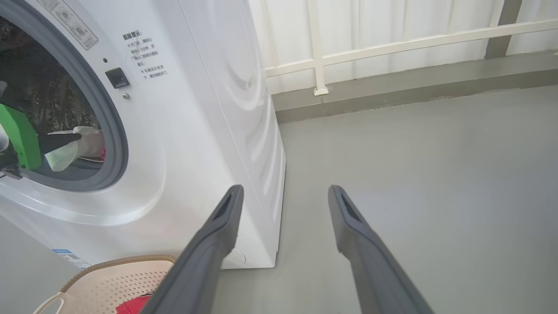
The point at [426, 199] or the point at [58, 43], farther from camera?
point at [426, 199]

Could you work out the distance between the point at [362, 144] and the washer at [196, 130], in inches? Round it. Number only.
24

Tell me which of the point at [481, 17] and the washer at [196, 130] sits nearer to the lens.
washer at [196, 130]

